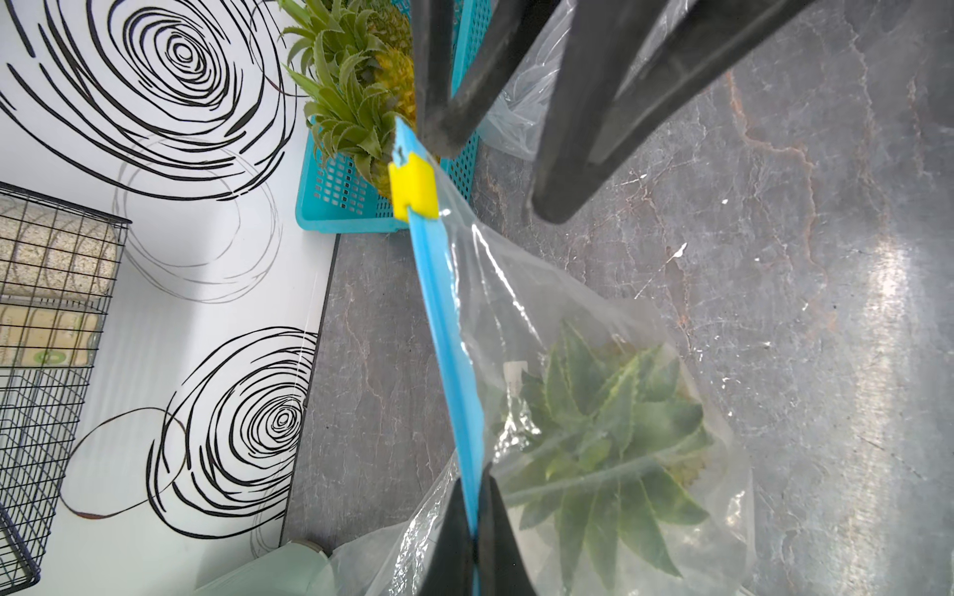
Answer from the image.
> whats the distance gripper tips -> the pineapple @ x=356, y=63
34.5 centimeters
